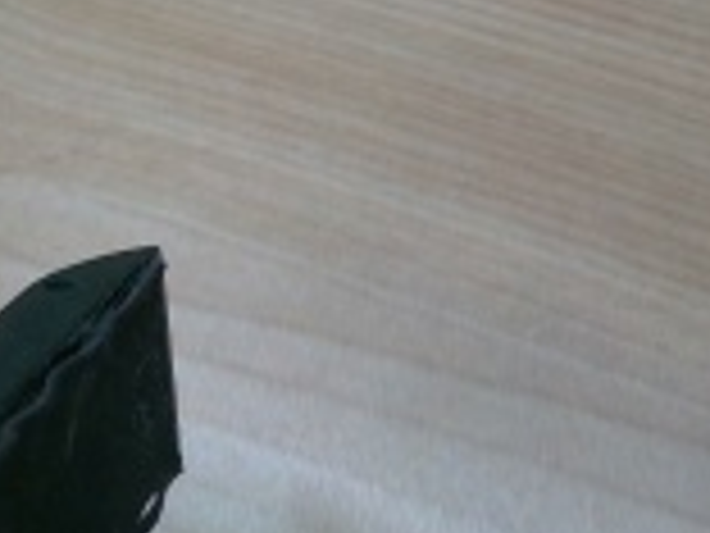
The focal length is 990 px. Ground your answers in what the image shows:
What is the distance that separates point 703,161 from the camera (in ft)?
0.451

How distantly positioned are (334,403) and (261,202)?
1.33 inches

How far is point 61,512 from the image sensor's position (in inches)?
2.98

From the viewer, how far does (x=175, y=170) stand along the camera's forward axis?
0.503ft

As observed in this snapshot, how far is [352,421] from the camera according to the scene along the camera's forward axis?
129mm

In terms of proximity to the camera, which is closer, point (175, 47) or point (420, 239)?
point (420, 239)

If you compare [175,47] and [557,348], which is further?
[175,47]

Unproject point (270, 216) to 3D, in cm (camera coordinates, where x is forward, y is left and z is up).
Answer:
(14.6, 1.2, 0.7)

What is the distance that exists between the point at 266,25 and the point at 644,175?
67 mm

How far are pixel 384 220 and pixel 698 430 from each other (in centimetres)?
5.2

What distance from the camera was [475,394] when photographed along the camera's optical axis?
0.128 m

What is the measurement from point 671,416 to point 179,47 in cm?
9.8

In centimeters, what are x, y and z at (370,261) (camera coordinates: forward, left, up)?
(14.0, -0.3, 0.1)

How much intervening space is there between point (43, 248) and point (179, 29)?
0.043 meters

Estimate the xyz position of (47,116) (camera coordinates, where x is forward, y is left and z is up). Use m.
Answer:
(0.163, 0.048, 0.024)

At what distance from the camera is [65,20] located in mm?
172

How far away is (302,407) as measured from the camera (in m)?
0.131

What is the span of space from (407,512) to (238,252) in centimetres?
4.5

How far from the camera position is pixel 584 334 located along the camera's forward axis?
0.129 meters

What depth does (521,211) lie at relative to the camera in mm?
139

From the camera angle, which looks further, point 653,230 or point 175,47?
point 175,47
